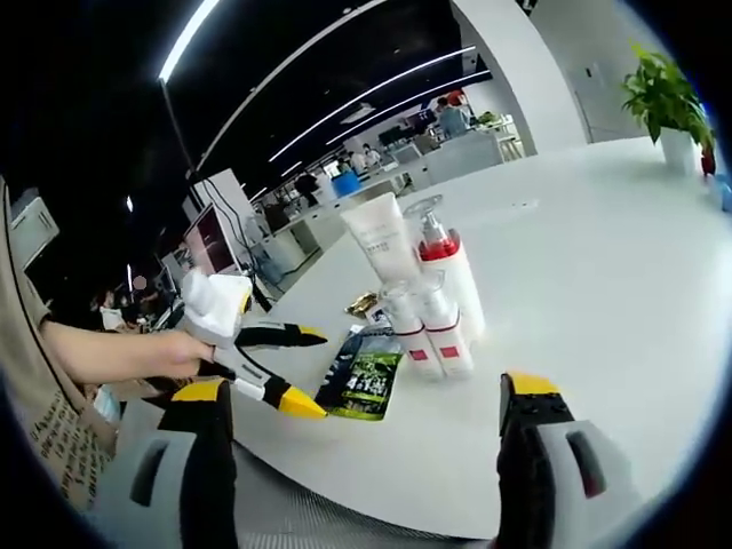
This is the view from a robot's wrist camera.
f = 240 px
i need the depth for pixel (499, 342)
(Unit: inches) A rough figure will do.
~9 in
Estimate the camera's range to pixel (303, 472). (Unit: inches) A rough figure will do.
~7 in
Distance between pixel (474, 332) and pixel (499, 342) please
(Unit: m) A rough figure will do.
~0.03 m
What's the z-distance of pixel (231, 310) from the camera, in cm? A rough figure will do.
~21 cm
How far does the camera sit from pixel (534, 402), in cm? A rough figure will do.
~6 cm
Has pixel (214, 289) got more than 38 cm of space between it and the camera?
No
